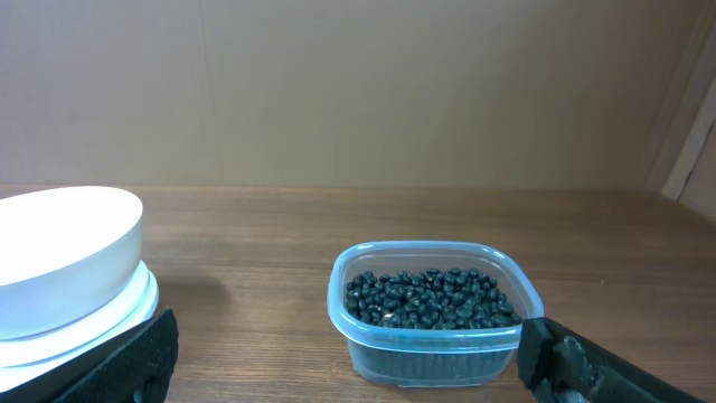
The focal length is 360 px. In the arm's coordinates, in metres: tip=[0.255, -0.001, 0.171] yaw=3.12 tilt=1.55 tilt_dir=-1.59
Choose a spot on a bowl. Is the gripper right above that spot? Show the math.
Bowl: pixel (71, 228)
Going straight down, the gripper lands: below the picture
Error right in the picture ≈ -0.293 m
Error up in the picture ≈ 0.250 m
Picture right, in the arm's axes = (cos(yaw), sin(yaw)) = (cos(3.12), sin(3.12)) = (-1.000, 0.022)
Picture up, in the arm's axes = (-sin(yaw), cos(yaw)) = (-0.022, -1.000)
Move = error right × picture right + error up × picture up = -0.293 × (-1.000, 0.022) + 0.250 × (-0.022, -1.000) = (0.287, -0.256) m
New position = tip + move = (0.255, -0.001) + (0.287, -0.256) = (0.542, -0.257) m
Length of the move = √(0.287² + (-0.256)²) = 0.385 m
Lined up (within 0.02 m)? 0.385 ≥ 0.02, so no
